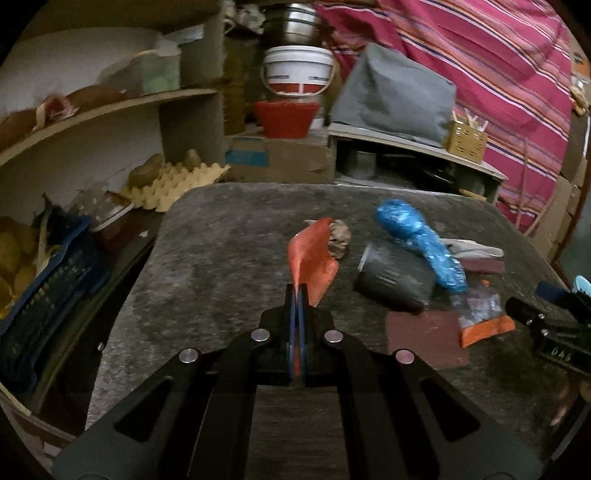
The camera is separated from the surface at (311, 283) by 13.6 centimeters.
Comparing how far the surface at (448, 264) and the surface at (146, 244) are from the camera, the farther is the surface at (146, 244).
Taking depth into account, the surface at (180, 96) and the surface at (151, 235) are 34.0 centimeters apart.
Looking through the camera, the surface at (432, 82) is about 60.2 centimeters away.
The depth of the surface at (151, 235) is 44.5 centimeters.
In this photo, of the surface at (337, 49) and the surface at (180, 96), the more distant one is the surface at (337, 49).
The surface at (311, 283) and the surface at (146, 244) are 44.1 centimeters apart.
